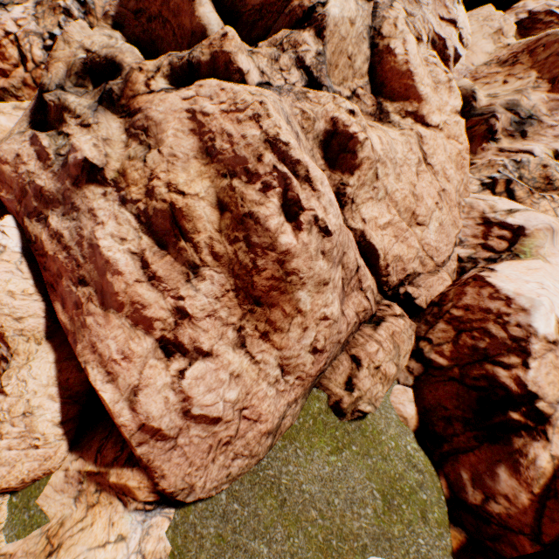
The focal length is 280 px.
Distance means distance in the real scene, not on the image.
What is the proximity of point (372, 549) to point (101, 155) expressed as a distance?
346 inches

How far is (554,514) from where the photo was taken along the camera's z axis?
15.3ft

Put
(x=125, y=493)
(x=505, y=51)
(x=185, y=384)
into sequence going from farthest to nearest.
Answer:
(x=505, y=51)
(x=125, y=493)
(x=185, y=384)

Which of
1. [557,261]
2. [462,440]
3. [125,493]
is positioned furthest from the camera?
[557,261]

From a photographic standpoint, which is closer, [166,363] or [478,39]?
[166,363]

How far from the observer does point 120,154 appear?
5551 millimetres

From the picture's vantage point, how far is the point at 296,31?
6.58 m

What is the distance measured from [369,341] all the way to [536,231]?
6161mm

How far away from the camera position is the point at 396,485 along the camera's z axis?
5.48 meters

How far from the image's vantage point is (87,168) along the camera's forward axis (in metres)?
5.29

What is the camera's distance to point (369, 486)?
5398 millimetres

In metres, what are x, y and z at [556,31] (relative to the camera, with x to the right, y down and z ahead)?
(12.36, -11.07, 12.45)

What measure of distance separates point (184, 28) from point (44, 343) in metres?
8.01

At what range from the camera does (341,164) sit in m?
6.47

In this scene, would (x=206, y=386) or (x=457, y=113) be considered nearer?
(x=206, y=386)

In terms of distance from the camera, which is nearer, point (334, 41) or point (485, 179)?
point (334, 41)

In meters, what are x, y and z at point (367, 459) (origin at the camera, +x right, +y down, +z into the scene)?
(1.76, 3.61, 5.60)

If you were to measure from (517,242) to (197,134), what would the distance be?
8942 millimetres

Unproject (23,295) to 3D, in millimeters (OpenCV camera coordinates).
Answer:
(-5313, 335, 5793)

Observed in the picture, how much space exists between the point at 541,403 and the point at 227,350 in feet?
19.2

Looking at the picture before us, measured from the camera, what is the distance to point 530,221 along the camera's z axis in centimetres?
820

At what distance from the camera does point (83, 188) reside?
5457 millimetres

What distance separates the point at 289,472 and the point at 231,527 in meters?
1.40
